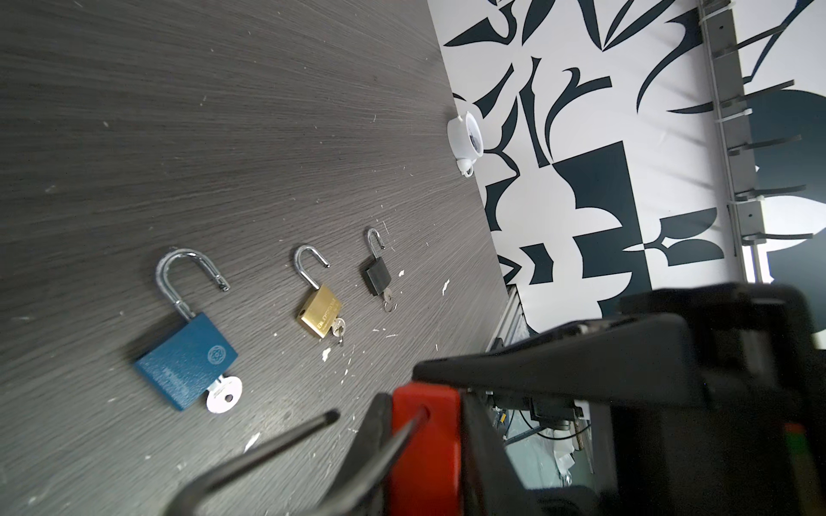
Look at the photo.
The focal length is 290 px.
(1) Moving the center of a region of interest from the blue padlock at pixel (185, 361) over to the brass padlock at pixel (319, 317), is the horizontal move to the left or right?
1. right
2. left
Solution: 1
(2) Which way, right or left in the camera view, would the blue padlock at pixel (185, 361) need to slide to close the horizontal gap with the brass padlock at pixel (319, 317)?
1. left
2. right
Solution: 2
(3) A laser rangefinder at the camera fires one pulse that strikes both the blue padlock at pixel (185, 361) and the black padlock at pixel (375, 276). Does the reflection off the blue padlock at pixel (185, 361) come back later?
1. no
2. yes
Solution: 1
(4) Would the blue padlock at pixel (185, 361) need a longer hook than the brass padlock at pixel (319, 317) to pull it in to the camera?
1. yes
2. no
Solution: 2
(5) If you push the black padlock at pixel (375, 276) sideways from its left side, as seen from the camera, does it move away from the gripper or toward the gripper?
1. away from the gripper
2. toward the gripper
Solution: 2
